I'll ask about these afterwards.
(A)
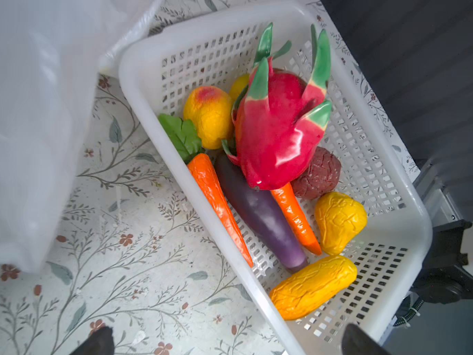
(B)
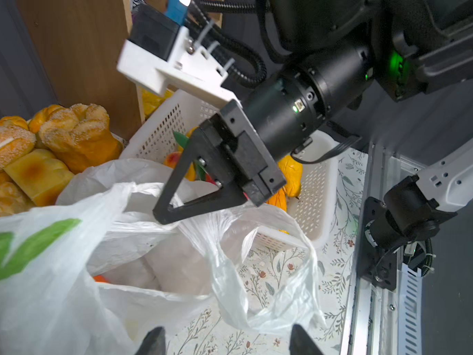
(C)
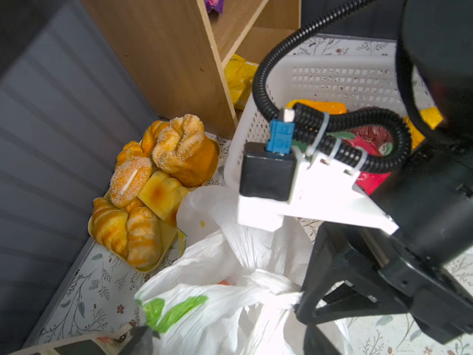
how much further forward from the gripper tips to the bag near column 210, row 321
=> 46 millimeters
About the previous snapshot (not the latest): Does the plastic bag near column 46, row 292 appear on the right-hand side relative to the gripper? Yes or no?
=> no
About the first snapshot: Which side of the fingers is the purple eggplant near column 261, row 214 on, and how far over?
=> 45 millimeters right
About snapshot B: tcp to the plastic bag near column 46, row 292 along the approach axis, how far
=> 19 millimeters
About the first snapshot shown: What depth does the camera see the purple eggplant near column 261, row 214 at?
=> 281 millimeters
